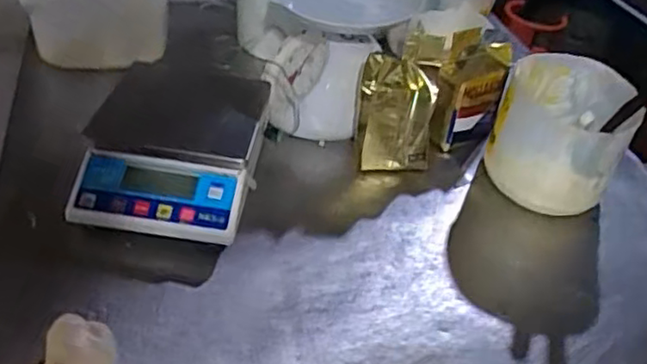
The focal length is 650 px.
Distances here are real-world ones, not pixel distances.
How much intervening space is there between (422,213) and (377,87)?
0.533 ft

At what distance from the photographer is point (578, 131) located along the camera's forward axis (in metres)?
0.722

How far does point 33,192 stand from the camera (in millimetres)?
768

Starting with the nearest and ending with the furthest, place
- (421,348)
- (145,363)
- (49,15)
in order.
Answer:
(145,363)
(421,348)
(49,15)

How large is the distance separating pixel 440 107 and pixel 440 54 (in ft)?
0.305

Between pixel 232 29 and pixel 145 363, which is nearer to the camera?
pixel 145 363

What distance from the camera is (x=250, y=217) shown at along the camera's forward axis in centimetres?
74.7

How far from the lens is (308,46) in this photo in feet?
2.932

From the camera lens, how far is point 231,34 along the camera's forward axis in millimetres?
1071

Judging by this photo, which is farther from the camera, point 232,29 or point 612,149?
point 232,29

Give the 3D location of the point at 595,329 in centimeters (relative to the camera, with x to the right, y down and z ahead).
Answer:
(28.4, 15.3, 67.8)

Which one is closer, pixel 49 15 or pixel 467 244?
pixel 467 244

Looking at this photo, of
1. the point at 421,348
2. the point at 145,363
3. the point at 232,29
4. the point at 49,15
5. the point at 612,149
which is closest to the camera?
the point at 145,363

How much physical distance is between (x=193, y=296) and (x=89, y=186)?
166 millimetres

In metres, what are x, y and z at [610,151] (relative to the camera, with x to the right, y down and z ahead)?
(0.323, -0.034, 0.729)

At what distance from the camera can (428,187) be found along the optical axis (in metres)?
0.824

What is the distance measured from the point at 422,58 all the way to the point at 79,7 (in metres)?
0.498

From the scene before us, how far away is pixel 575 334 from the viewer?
2.196ft

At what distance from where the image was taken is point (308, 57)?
0.898 m

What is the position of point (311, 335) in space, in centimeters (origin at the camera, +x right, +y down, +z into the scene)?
(-1.2, 15.1, 64.7)

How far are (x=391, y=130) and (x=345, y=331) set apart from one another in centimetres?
27.6

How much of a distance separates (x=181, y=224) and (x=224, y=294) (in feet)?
0.277

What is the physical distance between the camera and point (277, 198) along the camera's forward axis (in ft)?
2.543
